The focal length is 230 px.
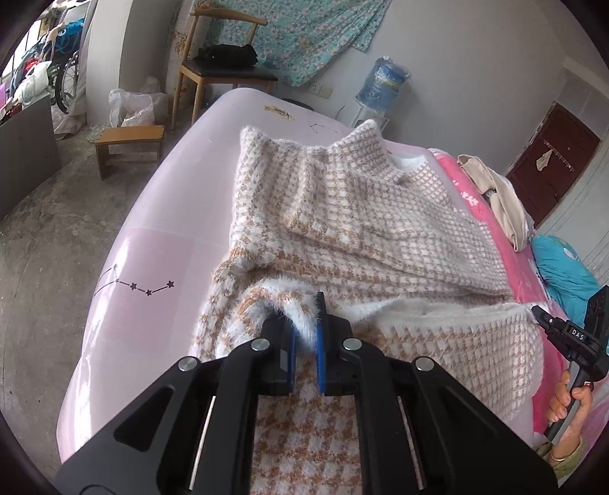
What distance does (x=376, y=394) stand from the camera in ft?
0.180

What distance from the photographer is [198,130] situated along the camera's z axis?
0.916 ft

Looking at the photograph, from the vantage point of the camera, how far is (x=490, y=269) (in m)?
0.289

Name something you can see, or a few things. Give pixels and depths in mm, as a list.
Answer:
- pale pink sheet [160, 248]: 159 mm
- wooden chair [213, 72]: 687 mm
- fluffy beige-and-white houndstooth sweater [362, 213]: 238 mm

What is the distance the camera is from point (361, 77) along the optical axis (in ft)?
4.381

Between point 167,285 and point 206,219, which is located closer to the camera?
point 167,285

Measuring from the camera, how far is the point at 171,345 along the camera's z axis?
0.398 feet

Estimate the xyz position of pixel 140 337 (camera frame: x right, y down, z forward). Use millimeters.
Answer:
(-107, 61, 115)

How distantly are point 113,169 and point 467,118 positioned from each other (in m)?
2.565

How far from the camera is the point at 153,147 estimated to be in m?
0.742

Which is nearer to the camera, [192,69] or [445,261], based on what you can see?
[445,261]

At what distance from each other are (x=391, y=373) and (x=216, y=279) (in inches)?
4.63

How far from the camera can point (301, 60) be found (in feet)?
3.969

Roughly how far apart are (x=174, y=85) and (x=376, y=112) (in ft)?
4.308

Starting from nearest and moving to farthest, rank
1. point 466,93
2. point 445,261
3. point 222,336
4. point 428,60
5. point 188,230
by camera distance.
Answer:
point 222,336, point 188,230, point 445,261, point 428,60, point 466,93

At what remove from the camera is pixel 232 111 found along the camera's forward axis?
0.342m

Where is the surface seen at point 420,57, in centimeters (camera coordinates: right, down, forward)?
(84.6, -137.5, 116.8)

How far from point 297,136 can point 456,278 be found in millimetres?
316
